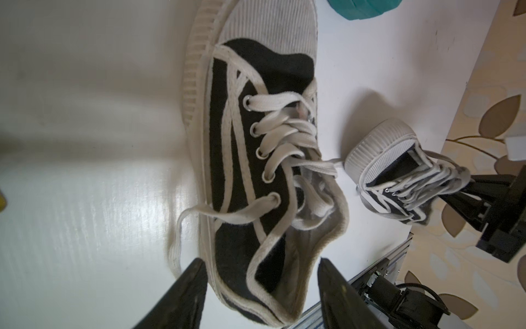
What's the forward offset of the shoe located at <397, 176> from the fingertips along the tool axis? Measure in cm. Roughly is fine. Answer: Still 15 centimeters.
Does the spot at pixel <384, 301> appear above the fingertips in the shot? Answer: No.
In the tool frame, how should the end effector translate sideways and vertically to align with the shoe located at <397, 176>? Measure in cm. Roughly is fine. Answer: Go 18 centimeters to the right and 4 centimeters down.
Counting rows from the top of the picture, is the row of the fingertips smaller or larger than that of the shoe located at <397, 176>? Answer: The row number is larger for the fingertips.
